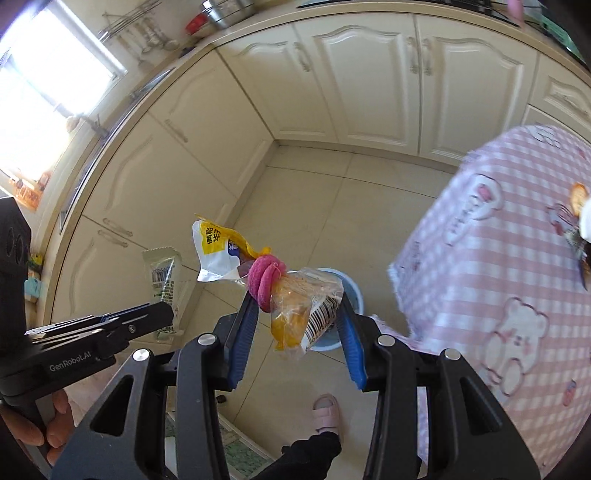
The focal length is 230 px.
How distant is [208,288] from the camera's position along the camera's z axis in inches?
44.02

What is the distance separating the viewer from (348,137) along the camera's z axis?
3.310 ft

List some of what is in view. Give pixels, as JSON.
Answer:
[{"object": "clear snack bag", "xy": [303, 310]}, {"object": "bin", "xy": [351, 295]}]

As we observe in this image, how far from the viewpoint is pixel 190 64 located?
2.090ft

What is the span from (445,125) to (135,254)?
129.1cm

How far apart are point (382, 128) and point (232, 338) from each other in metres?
1.01

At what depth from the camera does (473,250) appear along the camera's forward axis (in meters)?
0.16

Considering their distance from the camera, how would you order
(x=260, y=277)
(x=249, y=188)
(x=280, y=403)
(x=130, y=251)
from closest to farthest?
(x=260, y=277), (x=130, y=251), (x=280, y=403), (x=249, y=188)

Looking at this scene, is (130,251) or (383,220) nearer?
(130,251)

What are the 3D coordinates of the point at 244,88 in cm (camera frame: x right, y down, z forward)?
(-24.8, -74.4, 91.7)

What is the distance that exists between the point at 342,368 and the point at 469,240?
76.2cm

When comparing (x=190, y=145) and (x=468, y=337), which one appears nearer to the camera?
(x=468, y=337)

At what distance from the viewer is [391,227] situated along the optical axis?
0.90 metres

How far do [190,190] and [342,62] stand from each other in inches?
31.12

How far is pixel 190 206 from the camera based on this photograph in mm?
907

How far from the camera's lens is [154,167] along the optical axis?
69.9cm

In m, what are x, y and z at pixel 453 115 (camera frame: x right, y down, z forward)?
(0.574, -0.452, 0.589)

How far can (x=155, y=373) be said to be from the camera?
0.06m
